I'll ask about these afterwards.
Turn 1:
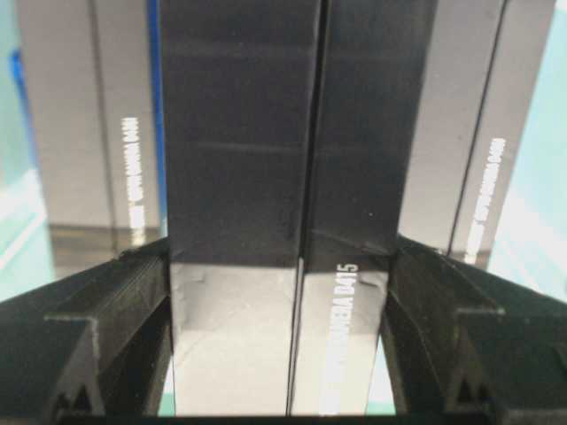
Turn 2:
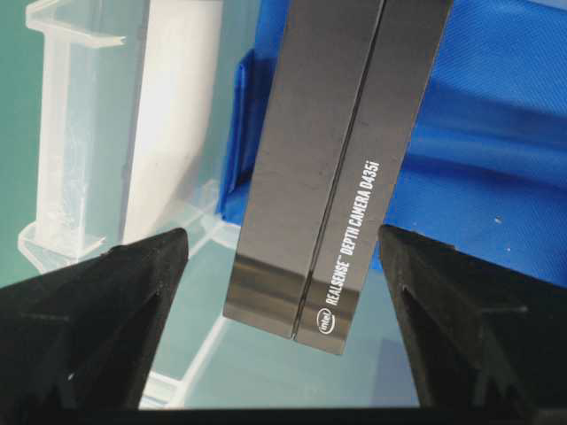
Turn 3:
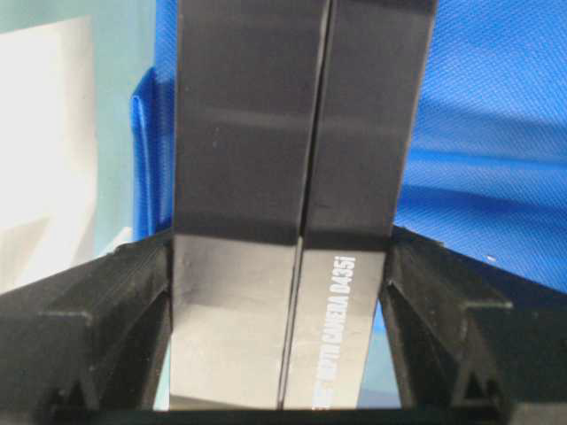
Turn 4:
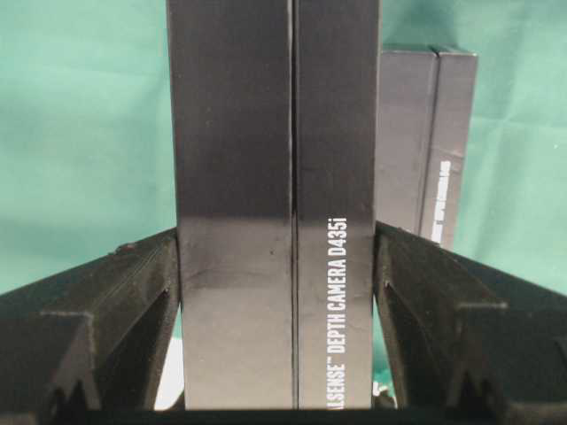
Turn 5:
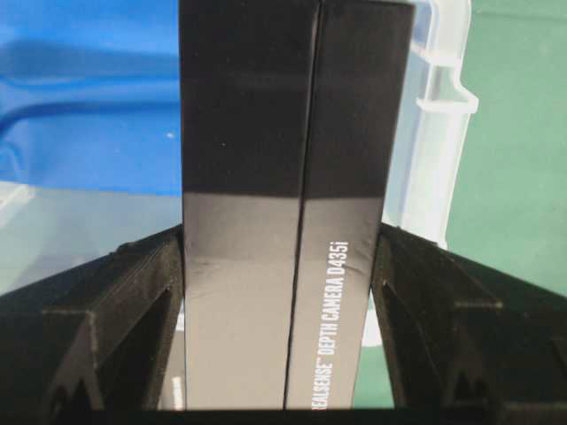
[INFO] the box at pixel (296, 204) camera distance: 15 centimetres.
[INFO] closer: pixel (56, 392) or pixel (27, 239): Pixel (56, 392).
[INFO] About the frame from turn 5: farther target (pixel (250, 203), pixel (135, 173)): Pixel (135, 173).
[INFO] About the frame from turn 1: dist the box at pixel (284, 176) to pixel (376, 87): 3 centimetres.
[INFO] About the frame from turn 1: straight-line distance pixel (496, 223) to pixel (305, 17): 19 centimetres.
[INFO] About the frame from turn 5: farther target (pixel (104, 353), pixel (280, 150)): Pixel (280, 150).
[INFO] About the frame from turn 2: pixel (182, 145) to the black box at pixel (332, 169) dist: 8 centimetres.
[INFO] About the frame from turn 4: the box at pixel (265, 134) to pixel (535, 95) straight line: 33 centimetres.
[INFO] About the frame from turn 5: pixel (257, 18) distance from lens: 12 centimetres.
